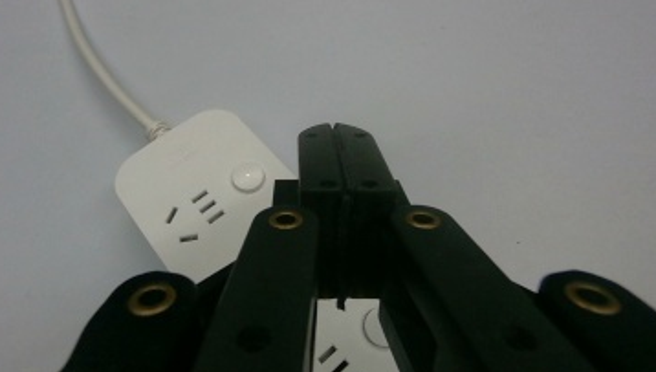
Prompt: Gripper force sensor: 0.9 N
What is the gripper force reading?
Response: 0.9 N

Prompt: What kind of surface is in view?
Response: It is a plain, smooth, pale grey surface.

Prompt: What's the range from the camera to the power strip @ (x=191, y=196)?
Response: 17.1 cm.

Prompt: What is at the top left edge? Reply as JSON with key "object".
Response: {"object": "white cable"}

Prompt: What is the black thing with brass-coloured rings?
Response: It is a robot gripper.

